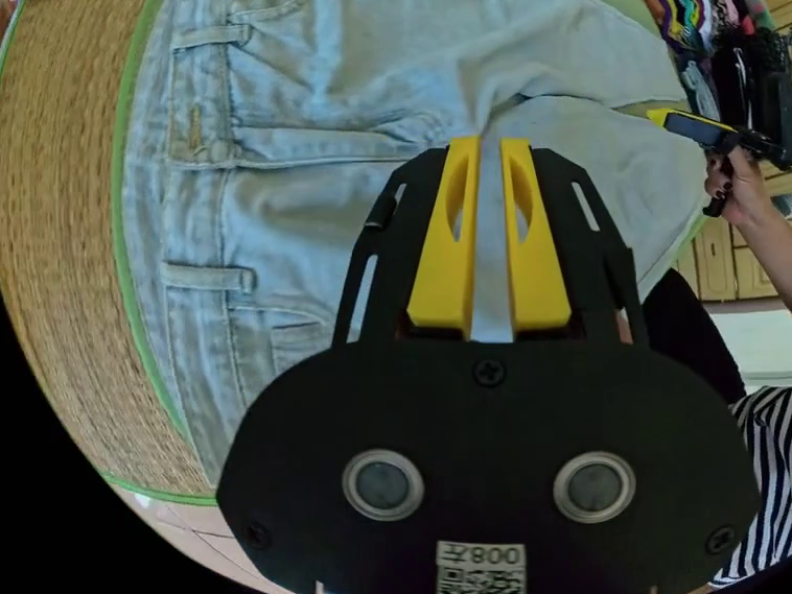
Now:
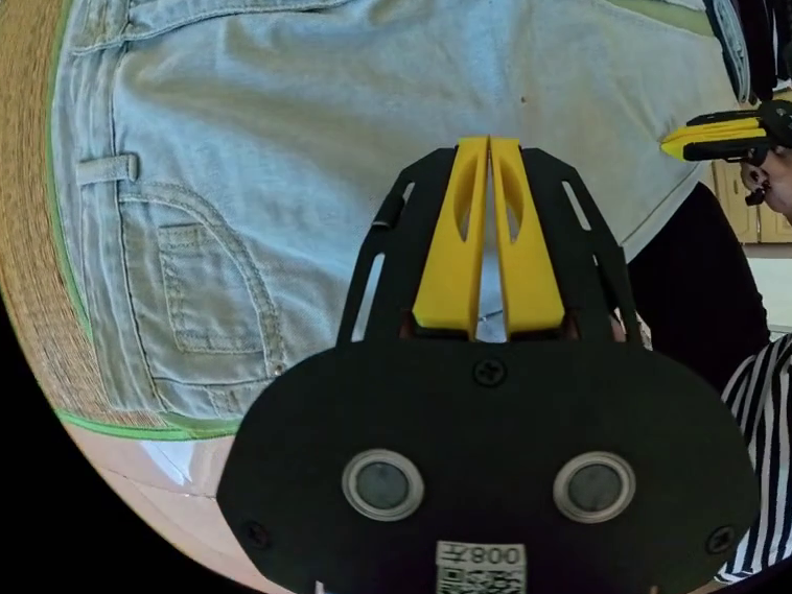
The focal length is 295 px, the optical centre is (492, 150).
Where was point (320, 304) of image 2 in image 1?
hidden
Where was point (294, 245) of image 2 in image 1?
hidden
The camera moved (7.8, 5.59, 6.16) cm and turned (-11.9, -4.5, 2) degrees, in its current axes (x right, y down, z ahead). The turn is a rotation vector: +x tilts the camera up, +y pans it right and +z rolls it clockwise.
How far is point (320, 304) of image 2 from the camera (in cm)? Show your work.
Match in image 1: hidden, so can't triangulate
Depth: about 13.8 cm
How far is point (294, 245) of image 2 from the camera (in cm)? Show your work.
Match in image 1: hidden, so can't triangulate
Depth: about 14.2 cm
